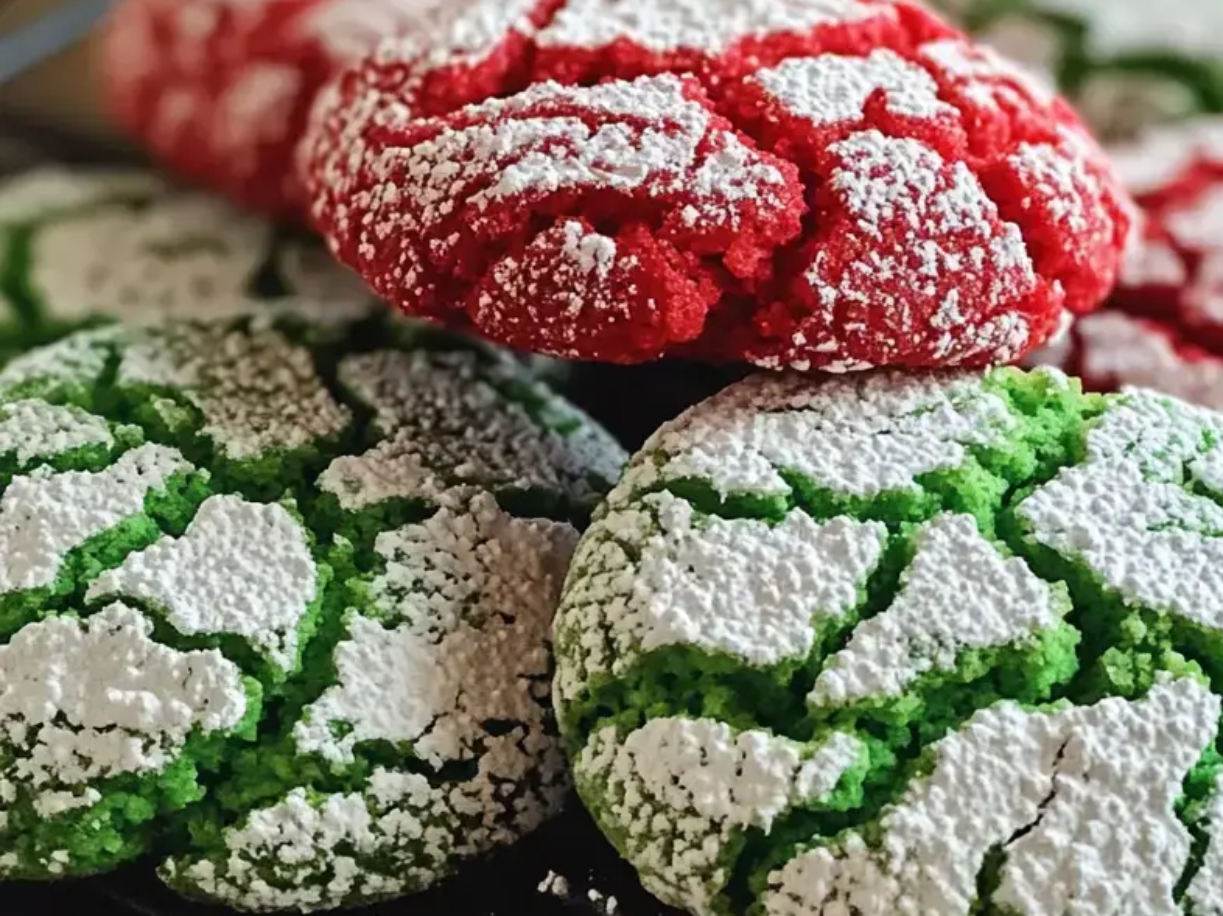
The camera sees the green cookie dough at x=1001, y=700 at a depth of 23 cm.
